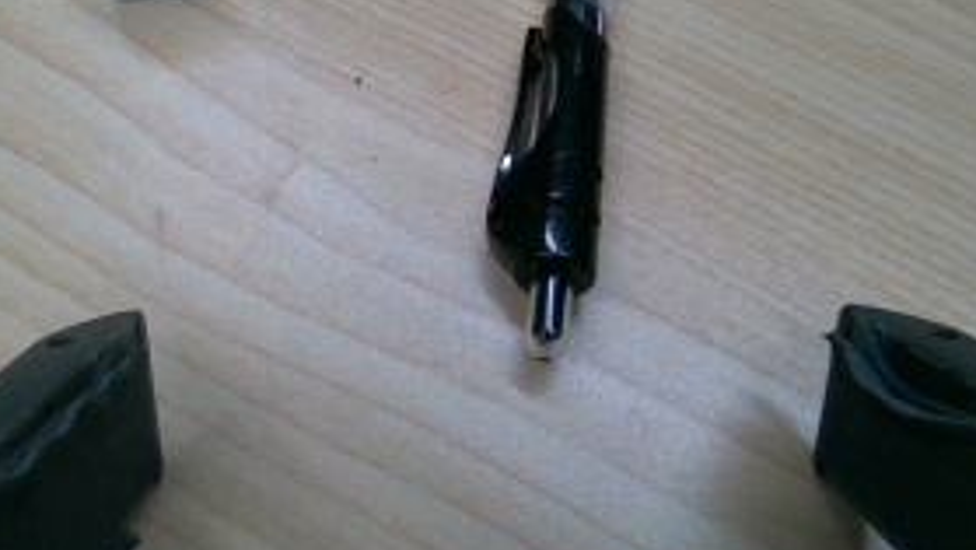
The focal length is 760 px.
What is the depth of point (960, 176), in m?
0.122
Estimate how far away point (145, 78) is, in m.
0.131
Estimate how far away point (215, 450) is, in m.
0.101
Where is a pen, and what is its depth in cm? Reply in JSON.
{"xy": [547, 190], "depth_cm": 11.0}
